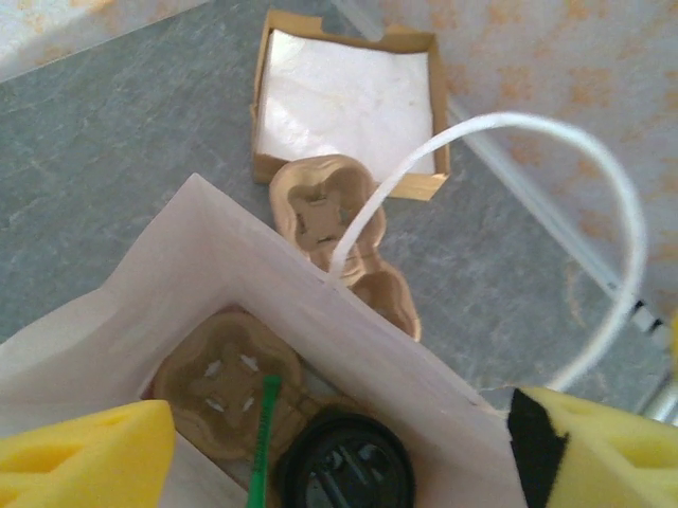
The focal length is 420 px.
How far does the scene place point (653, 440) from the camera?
69 mm

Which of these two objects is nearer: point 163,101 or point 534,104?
point 163,101

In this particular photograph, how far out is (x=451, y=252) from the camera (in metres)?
0.476

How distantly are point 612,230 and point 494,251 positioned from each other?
19.5 cm

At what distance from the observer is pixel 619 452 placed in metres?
0.066

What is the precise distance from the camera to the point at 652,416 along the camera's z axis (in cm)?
45.3

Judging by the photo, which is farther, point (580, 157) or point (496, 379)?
point (580, 157)

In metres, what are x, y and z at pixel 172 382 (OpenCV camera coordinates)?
(-0.131, 0.103, 0.335)

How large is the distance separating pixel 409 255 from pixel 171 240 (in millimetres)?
332

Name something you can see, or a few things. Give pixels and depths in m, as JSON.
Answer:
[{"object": "takeout coffee", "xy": [346, 468], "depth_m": 0.262}, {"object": "white paper bag", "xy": [245, 254], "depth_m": 0.205}, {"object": "brown pulp carrier", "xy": [220, 382], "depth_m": 0.378}, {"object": "green stirrer", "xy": [263, 446], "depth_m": 0.326}]

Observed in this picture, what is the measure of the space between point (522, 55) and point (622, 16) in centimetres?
11.3

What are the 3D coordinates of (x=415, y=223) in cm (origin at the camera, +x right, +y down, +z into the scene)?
(9.4, -3.6, 48.0)

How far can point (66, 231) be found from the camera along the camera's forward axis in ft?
1.326

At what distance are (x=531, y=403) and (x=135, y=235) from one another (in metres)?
0.411

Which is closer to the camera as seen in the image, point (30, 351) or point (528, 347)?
point (30, 351)

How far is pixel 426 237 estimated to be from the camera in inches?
18.74

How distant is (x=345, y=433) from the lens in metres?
0.268

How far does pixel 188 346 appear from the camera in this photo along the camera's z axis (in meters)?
0.343
